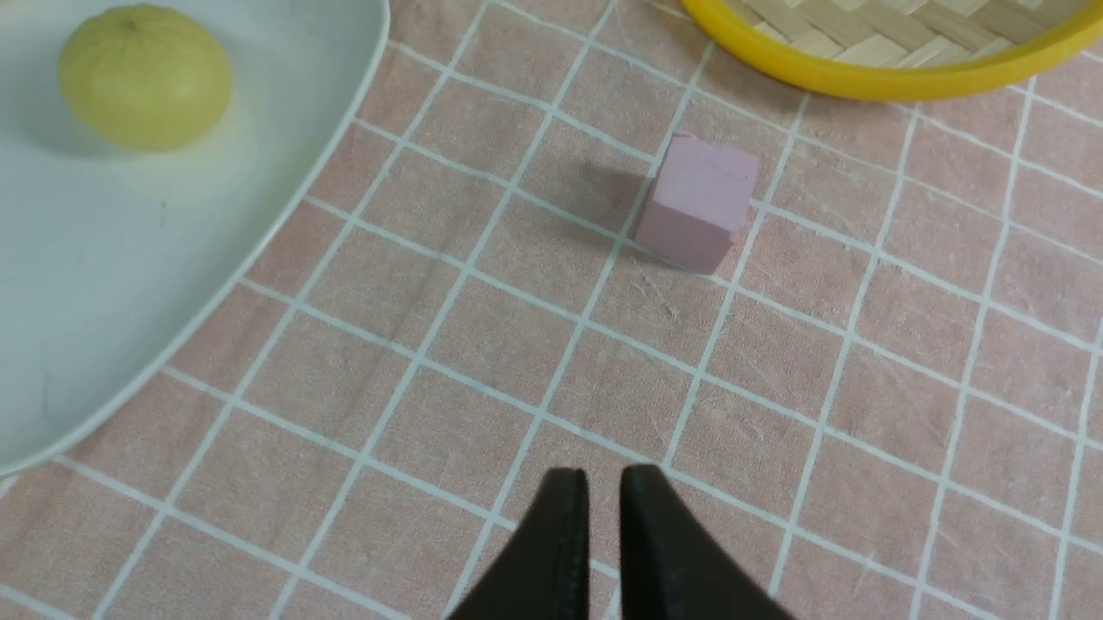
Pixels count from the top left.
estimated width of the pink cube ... 1.4 inches
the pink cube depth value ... 11.0 inches
